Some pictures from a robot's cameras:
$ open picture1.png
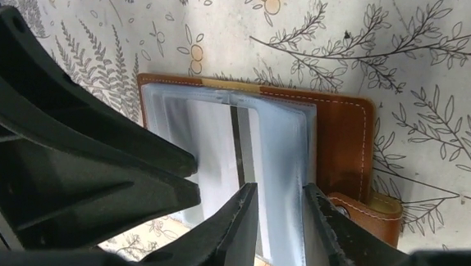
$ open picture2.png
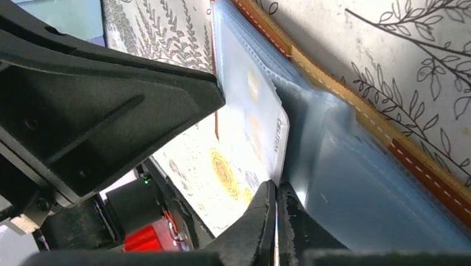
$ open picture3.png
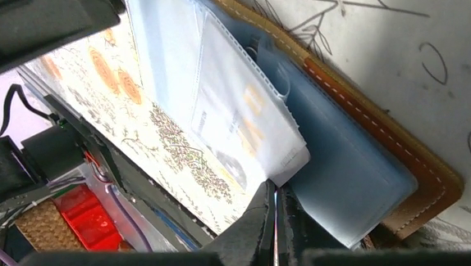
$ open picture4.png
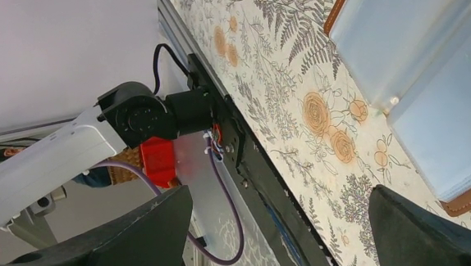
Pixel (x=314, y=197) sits 13.5 inches from the camera.
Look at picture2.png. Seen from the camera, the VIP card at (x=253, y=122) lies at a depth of 5.3 inches.
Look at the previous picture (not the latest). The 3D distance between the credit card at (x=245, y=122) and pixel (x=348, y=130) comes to 1.8 inches.
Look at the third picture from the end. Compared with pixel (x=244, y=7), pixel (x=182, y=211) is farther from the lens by 10.8 inches.
